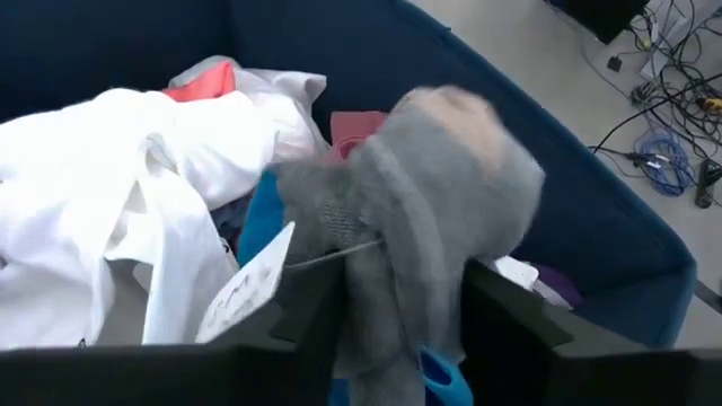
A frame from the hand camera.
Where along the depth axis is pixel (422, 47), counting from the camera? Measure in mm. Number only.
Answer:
239
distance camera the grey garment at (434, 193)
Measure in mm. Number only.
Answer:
83
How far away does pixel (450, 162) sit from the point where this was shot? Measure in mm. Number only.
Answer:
84
